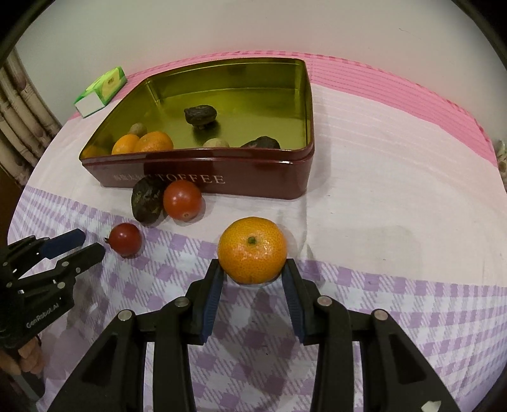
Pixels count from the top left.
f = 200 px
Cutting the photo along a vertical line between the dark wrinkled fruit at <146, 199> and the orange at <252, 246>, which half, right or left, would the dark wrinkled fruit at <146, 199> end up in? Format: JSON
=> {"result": "left"}
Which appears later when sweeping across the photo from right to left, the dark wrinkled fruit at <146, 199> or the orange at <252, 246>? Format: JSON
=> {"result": "the dark wrinkled fruit"}
